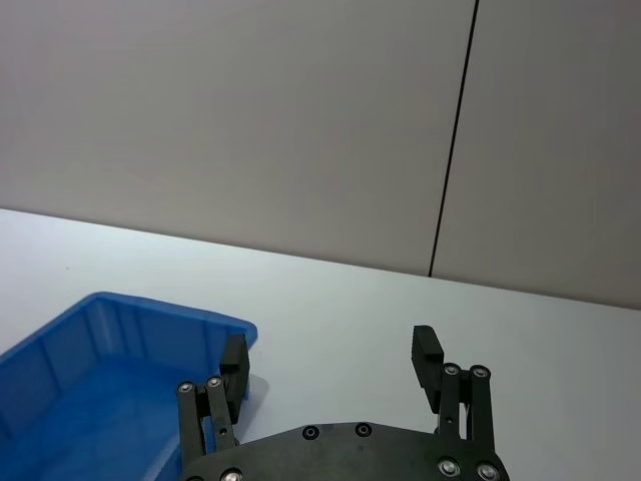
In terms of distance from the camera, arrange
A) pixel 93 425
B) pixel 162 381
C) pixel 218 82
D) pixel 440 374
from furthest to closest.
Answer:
pixel 218 82 → pixel 162 381 → pixel 93 425 → pixel 440 374

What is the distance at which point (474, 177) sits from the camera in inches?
19.64

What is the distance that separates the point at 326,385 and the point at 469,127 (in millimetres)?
341

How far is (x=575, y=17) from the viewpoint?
40.2 centimetres

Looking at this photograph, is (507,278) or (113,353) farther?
(507,278)

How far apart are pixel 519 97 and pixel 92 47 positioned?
0.568 metres

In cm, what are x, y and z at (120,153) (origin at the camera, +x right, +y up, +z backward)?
(-31.3, 13.7, -61.7)

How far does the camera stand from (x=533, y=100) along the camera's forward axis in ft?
1.459

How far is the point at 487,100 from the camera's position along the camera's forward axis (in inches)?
18.04

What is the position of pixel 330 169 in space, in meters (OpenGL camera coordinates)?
(0.015, 0.098, -0.546)

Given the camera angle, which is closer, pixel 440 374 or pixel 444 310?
pixel 440 374

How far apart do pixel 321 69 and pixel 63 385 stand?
0.441 meters

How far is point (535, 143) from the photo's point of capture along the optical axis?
46.2 cm

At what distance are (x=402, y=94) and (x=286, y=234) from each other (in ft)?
0.858

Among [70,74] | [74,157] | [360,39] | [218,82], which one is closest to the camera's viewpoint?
[360,39]

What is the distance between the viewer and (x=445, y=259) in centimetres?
55.6

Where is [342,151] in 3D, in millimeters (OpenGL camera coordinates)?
(31, 120, -532)

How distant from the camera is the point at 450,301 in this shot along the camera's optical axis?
513 mm

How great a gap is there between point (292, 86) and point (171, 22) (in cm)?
18.6

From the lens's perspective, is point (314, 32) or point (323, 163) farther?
point (323, 163)

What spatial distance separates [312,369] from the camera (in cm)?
40.4

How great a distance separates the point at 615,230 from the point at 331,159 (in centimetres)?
36.6

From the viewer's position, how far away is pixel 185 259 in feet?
1.938
